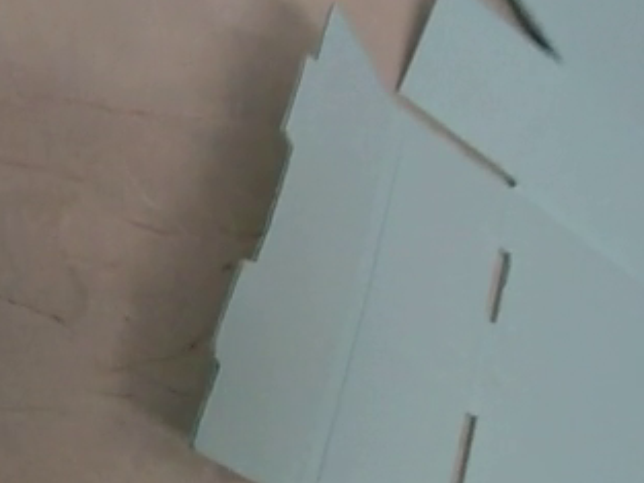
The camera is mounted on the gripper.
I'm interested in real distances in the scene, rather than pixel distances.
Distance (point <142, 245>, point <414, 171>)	7.9 centimetres.
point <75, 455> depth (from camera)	13.6 centimetres.
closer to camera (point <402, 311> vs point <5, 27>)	Point <5, 27>.
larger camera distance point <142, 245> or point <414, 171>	Point <414, 171>.
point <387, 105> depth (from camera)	20.2 centimetres.
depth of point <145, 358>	14.8 centimetres.
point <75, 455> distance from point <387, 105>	11.3 centimetres.
